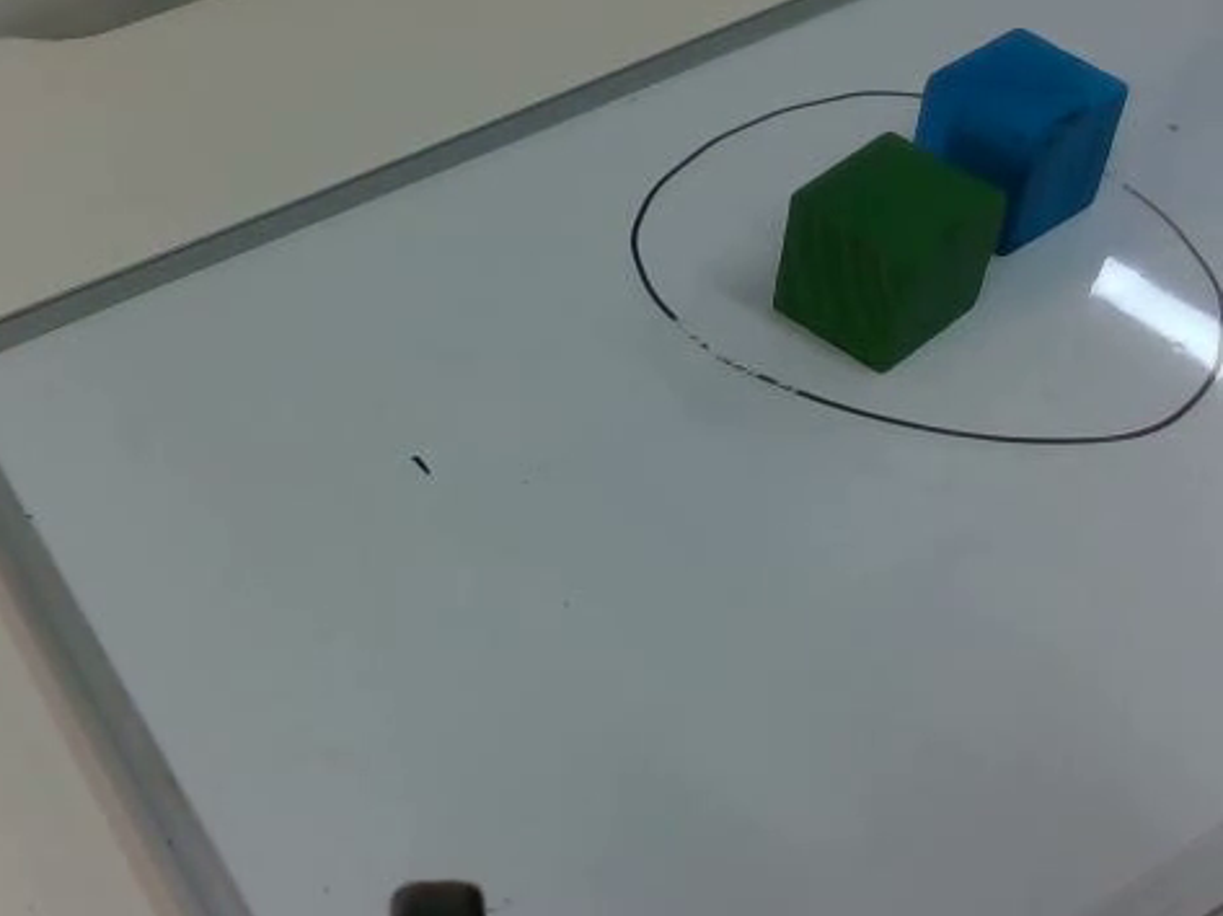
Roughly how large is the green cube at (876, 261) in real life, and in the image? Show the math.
True size ≈ 6.8 cm
Edges: (831, 344), (932, 158)
Size in pixels = √((932 − 831)² + (344 − 158)²) = 212 px
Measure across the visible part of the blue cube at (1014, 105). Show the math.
True size ≈ 7.0 cm
Edges: (975, 52), (1088, 203)
Size in pixels = √((1088 − 975)² + (203 − 52)²) = 189 px
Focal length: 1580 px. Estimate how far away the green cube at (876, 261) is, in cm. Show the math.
Depth = focal length × true size / size in pixels = 1580 × 6.8 / 212 = 50.7 cm
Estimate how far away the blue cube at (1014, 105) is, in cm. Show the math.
Depth = focal length × true size / size in pixels = 1580 × 7.0 / 189 = 58.5 cm
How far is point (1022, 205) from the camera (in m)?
0.561
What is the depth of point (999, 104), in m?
0.550
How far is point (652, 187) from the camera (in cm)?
61.9
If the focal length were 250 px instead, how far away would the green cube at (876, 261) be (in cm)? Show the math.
Depth = focal length × true size / size in pixels = 250 × 6.8 / 212 = 8.0 cm
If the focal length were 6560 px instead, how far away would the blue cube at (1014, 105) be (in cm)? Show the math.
Depth = focal length × true size / size in pixels = 6560 × 7.0 / 189 = 243.0 cm
